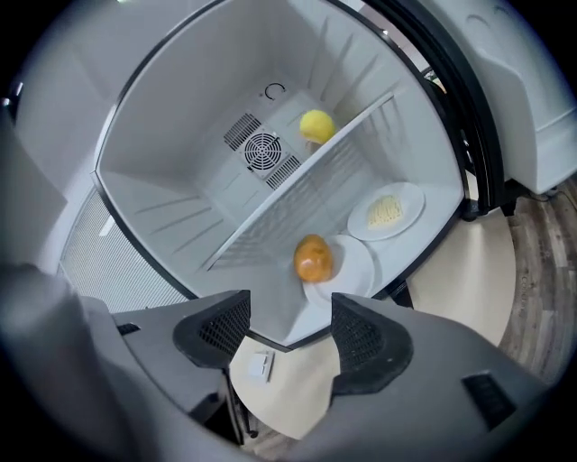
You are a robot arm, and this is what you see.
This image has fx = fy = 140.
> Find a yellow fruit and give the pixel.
(315, 125)
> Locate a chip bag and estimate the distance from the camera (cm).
This image doesn't seem to have a chip bag in it.
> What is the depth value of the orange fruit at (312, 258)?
approximately 20.4 centimetres
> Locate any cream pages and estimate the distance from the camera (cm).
This photo doesn't show any cream pages.
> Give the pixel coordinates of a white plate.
(352, 266)
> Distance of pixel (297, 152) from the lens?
approximately 26.7 centimetres
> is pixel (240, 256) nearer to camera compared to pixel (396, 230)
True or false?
false
